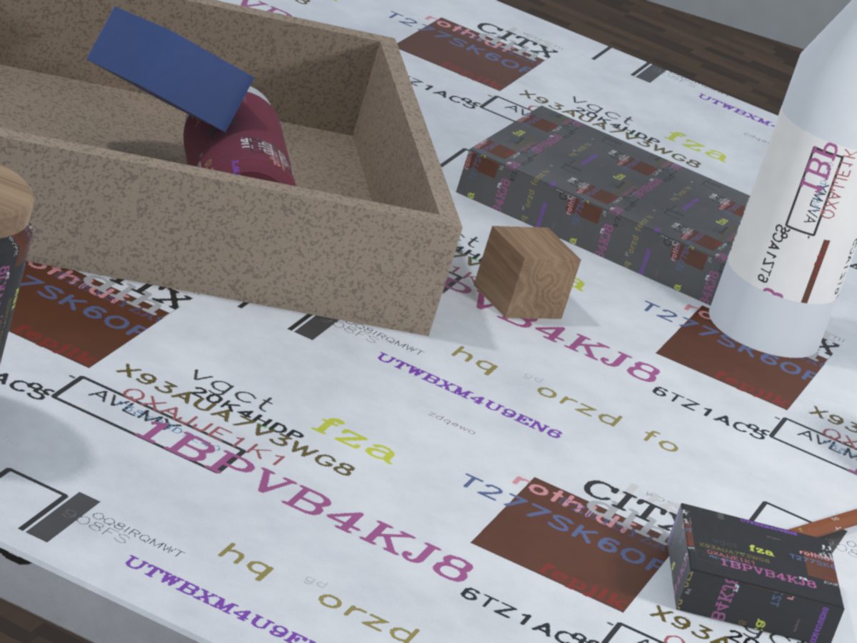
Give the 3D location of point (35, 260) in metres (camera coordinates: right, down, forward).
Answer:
(-0.231, -0.036, 1.791)

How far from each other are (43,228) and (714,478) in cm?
42.0

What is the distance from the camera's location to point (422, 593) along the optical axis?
157.3cm

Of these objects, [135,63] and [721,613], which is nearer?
[721,613]

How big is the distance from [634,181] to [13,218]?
2.178ft

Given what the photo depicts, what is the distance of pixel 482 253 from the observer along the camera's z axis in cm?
199.0

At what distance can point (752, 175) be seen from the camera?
7.417ft

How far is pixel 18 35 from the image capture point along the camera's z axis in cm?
203.1

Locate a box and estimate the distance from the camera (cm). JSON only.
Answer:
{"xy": [754, 575], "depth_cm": 163.5}

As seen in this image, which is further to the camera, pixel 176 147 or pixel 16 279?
pixel 176 147

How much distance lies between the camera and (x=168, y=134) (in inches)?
79.22

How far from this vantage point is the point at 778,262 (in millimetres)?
1949

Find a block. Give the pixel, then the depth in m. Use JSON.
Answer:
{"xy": [526, 272], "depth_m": 1.898}

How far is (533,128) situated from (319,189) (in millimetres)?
197

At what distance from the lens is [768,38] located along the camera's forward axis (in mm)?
4968

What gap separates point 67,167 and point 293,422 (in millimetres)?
208

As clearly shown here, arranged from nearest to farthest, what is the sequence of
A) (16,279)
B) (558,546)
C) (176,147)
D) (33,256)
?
(16,279) → (558,546) → (33,256) → (176,147)

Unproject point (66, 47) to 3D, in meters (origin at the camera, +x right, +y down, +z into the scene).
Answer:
(-0.243, -0.184, 2.040)

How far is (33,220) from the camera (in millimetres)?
1779
